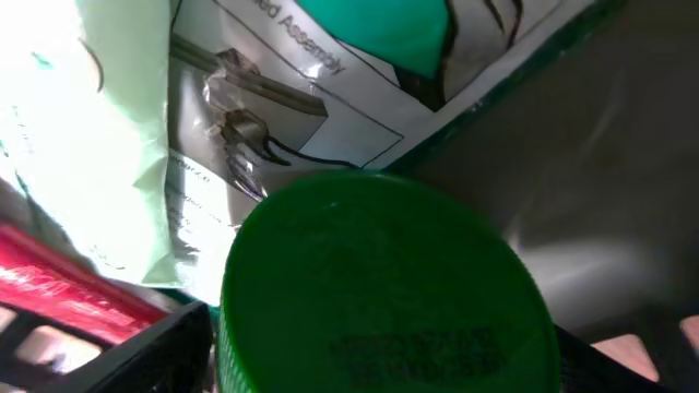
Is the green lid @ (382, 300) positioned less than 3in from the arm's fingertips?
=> Yes
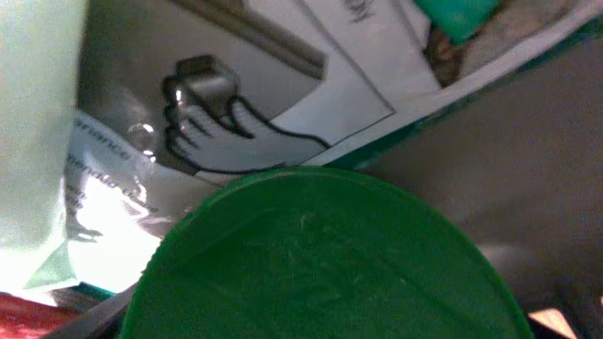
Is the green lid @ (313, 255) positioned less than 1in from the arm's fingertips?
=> No
